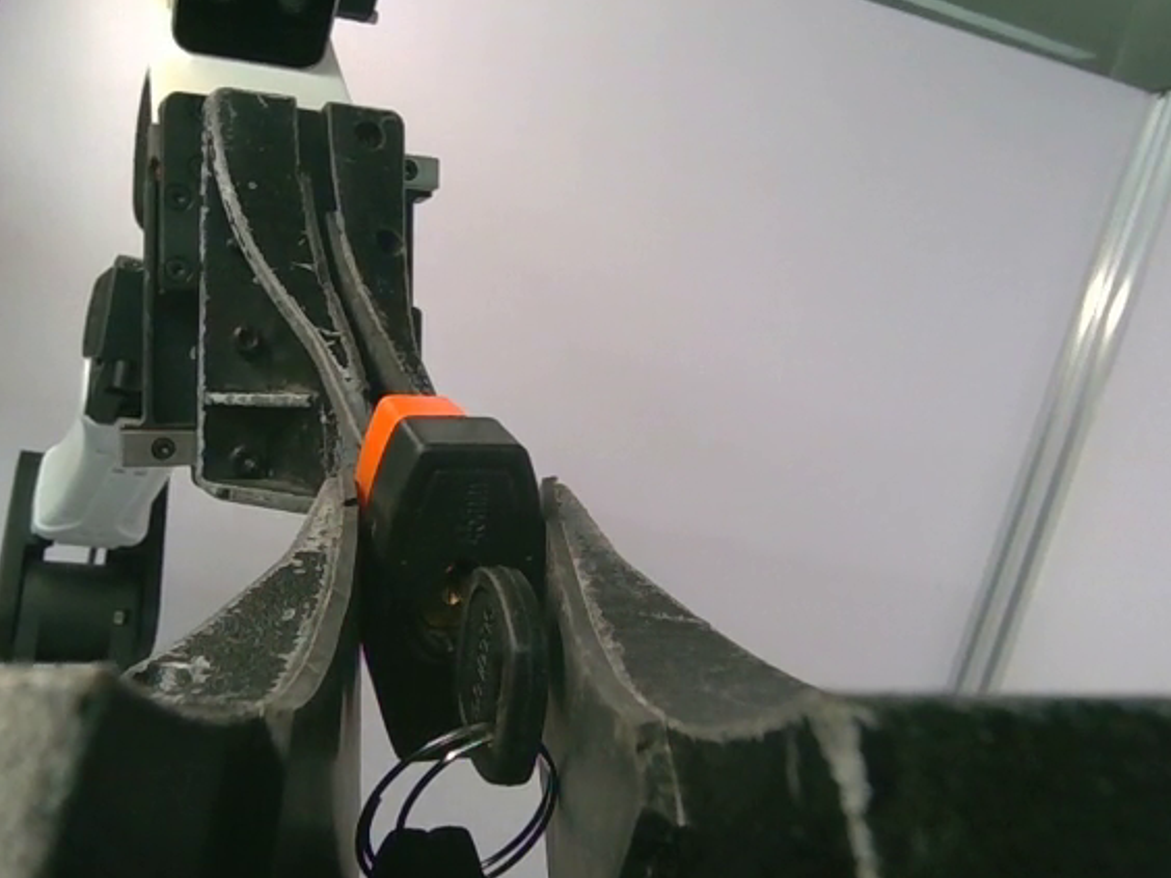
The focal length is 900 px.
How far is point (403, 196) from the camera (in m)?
0.214
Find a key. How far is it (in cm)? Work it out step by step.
Pixel: (499, 656)
Opposite edges: (501, 567), (501, 783)
Size in the image = 783 - 567 = 216 px
True size ≈ 2.5 cm
Distance from the camera = focal length * true size / size in the image = 900 * 2.5 / 216 = 10.4 cm
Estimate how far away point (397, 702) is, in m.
0.119
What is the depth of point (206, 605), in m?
0.787
